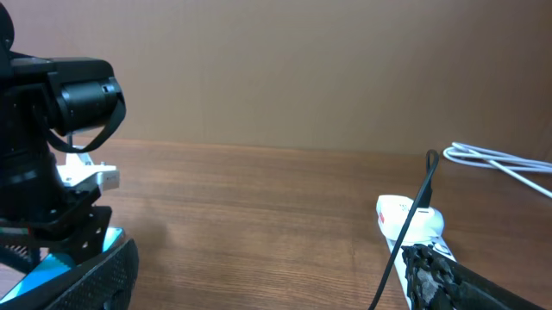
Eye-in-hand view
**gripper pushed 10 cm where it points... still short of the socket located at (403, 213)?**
Yes.

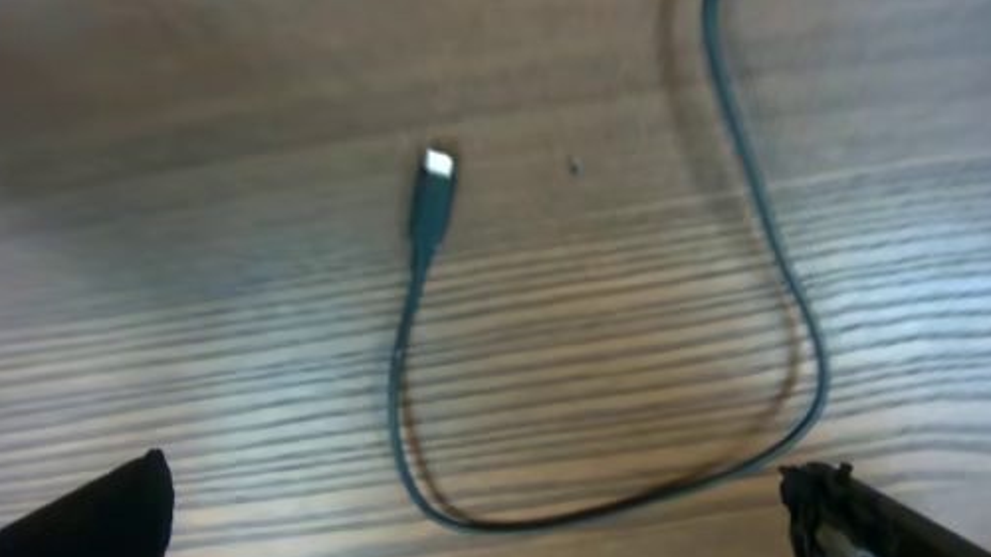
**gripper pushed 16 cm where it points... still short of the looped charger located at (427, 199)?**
No.

